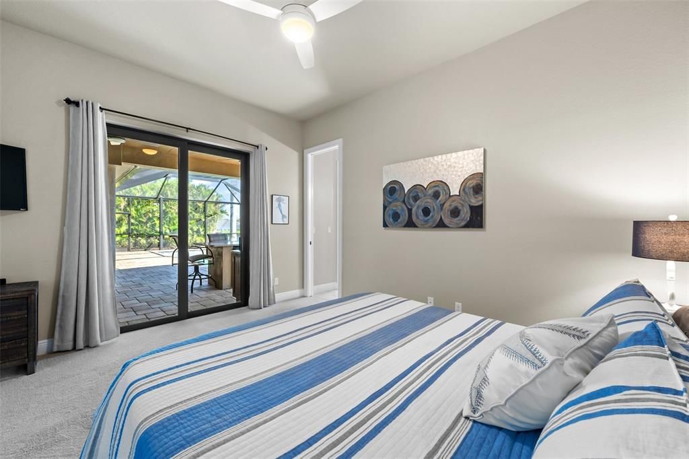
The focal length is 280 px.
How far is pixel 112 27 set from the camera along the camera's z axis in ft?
8.04

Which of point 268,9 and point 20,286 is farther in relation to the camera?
point 20,286

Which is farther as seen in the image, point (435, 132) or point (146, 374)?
point (435, 132)

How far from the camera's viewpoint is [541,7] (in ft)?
7.18

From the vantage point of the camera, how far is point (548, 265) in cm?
235

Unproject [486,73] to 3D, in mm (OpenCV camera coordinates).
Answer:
(1364, -1507, 2674)

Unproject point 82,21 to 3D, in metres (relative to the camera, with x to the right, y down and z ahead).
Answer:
(-2.25, -1.78, 2.38)

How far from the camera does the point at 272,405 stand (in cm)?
89

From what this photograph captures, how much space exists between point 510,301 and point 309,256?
2.97 m

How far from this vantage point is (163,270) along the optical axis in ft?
11.3

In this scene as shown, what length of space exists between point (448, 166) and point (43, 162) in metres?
3.88

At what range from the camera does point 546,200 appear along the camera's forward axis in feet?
7.75

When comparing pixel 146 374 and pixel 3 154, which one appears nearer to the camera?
pixel 146 374

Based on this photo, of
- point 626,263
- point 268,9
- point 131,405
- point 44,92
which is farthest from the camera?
point 44,92

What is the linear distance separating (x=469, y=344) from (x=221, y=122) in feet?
12.6

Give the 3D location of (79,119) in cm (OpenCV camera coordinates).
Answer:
(-254, -105, 265)

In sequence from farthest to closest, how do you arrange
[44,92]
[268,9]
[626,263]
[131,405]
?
[44,92] > [626,263] > [268,9] > [131,405]

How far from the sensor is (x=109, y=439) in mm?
964

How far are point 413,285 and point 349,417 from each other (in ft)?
8.24

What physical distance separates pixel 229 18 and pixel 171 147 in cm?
178

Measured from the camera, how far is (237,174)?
4113mm

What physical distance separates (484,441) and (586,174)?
2.31 metres

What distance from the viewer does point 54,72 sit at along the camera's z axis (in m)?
2.60
